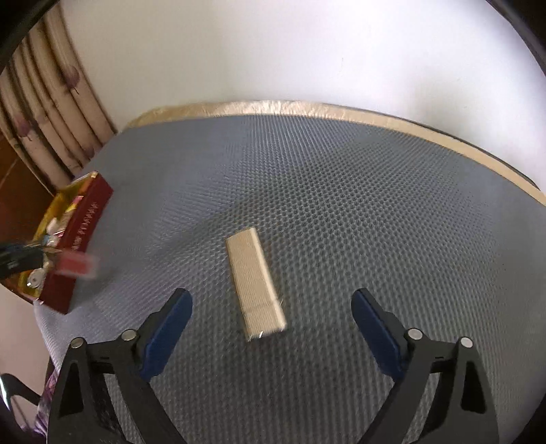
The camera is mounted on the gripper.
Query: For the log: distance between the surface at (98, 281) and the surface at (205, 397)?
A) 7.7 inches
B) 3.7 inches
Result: A)
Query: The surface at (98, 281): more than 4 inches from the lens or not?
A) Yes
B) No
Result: A)
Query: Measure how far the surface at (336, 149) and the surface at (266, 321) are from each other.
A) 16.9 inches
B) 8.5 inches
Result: B)
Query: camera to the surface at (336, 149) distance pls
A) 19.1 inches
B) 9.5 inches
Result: B)
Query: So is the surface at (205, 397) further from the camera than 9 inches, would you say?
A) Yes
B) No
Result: B)
